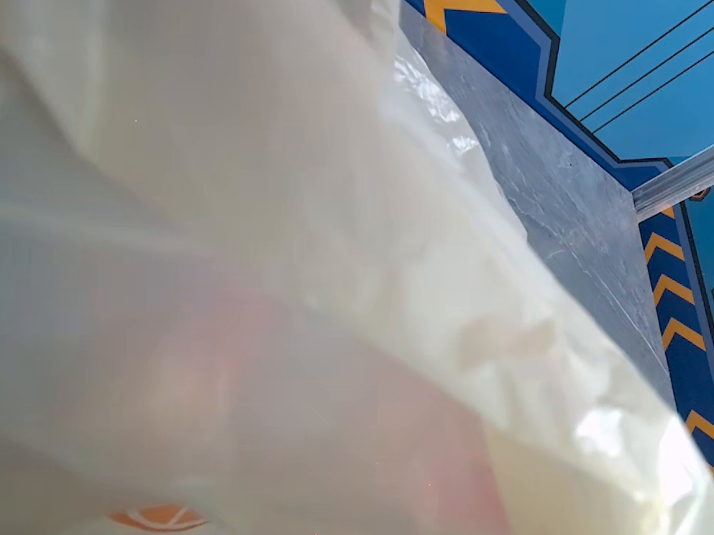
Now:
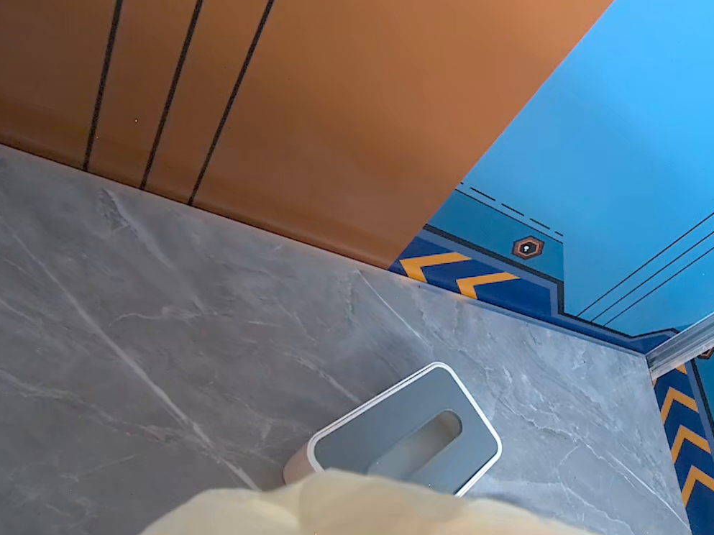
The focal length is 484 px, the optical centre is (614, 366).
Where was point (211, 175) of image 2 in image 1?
out of view
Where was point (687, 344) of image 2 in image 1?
[677, 183]
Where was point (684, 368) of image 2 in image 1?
[672, 212]
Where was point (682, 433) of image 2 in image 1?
[664, 282]
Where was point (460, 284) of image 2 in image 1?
[427, 0]
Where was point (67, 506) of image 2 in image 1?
out of view
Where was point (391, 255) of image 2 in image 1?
out of view
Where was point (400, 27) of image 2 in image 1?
out of view
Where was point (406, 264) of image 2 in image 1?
out of view
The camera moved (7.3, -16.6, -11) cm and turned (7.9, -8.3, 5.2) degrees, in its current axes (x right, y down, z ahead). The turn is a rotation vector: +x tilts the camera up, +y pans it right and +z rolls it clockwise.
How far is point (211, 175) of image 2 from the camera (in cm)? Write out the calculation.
Same point in image 1: out of view, so can't triangulate
Estimated depth ≈ 47.0 cm
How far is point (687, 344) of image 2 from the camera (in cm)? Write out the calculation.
Same point in image 1: (677, 183)
Lens distortion: small, but non-square pixels can throw off triangulation
Estimated depth ≈ 101.4 cm
